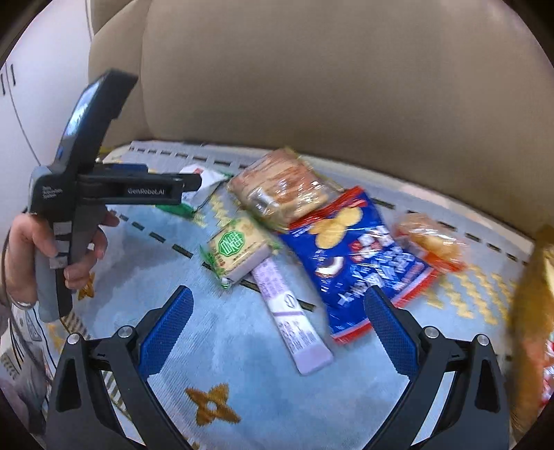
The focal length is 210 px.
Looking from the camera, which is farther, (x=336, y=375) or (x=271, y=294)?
(x=271, y=294)

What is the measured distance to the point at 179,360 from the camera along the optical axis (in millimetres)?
134

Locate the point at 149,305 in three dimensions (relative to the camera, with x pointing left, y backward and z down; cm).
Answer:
(12.1, -16.6, 7.5)

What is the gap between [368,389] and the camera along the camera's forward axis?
0.11m

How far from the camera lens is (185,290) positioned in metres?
0.10

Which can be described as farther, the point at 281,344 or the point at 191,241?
the point at 191,241

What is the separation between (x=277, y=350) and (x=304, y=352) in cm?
2.0

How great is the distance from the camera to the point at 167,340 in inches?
2.93

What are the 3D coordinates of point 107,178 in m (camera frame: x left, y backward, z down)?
(0.118, -0.111, -0.033)

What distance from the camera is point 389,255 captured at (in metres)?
0.16

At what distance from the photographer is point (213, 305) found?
169mm

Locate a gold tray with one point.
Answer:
(529, 311)

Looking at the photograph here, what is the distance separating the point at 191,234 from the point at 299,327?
149mm

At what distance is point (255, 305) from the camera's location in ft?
0.55

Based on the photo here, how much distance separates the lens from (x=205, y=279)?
187 millimetres

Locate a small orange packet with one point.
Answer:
(429, 242)

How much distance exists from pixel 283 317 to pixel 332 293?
0.140 ft

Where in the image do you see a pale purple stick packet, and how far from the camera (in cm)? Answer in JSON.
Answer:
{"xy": [293, 317], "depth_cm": 15.5}

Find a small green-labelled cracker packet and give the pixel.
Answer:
(239,248)

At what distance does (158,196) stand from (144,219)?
12.7cm
